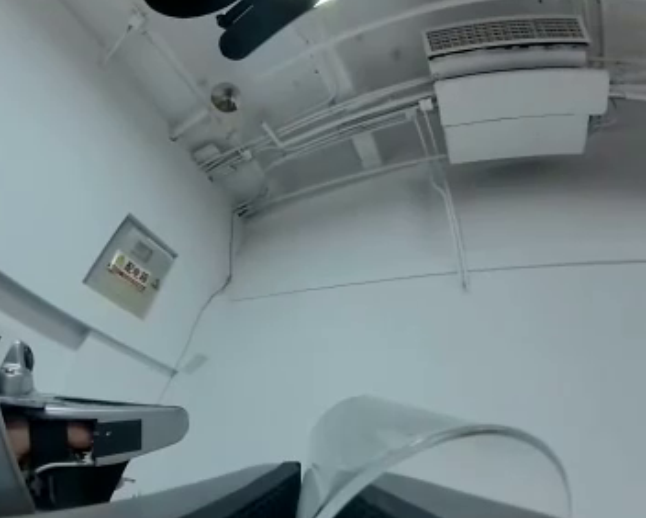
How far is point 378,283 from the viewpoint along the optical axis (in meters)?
1.578

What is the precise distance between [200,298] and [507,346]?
2.005 metres

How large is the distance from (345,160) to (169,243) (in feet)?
5.068

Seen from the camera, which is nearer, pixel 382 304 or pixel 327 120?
pixel 382 304

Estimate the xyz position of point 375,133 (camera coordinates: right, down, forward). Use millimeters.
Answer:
(402, -980, 2158)

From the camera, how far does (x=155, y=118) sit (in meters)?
1.975

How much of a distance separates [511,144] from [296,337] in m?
1.724

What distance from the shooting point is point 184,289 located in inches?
75.20

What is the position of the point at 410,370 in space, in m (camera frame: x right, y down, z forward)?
(0.407, 0.491, 1.167)

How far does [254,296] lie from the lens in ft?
6.520

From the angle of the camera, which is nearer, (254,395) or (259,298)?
(254,395)

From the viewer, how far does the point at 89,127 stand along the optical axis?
1.496 meters

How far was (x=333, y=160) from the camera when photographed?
7.849 feet

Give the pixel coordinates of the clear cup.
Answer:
[430,441]

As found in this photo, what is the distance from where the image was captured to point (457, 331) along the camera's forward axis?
120.0 centimetres

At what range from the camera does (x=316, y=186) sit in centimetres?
228.5

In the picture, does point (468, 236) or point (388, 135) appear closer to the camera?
point (468, 236)

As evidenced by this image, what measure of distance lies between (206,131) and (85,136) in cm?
89.1
